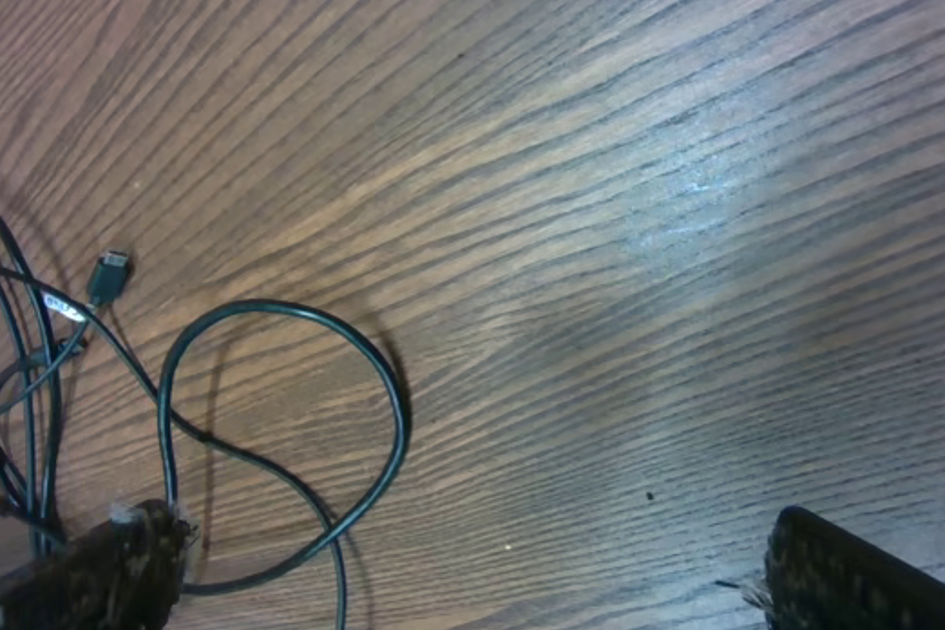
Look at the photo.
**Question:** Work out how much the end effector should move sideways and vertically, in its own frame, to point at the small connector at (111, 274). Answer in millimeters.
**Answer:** The in-plane displacement from the gripper axis to the small connector at (111, 274) amounts to 173 millimeters to the left and 21 millimeters down.

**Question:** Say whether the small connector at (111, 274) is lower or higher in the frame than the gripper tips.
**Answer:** In the frame, the small connector at (111, 274) appears higher than the gripper tips.

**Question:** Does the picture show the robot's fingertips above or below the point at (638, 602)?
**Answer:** In the picture, the robot's fingertips are above the point at (638, 602).

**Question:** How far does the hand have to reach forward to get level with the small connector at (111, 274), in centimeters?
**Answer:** Something like 17.9 centimeters.

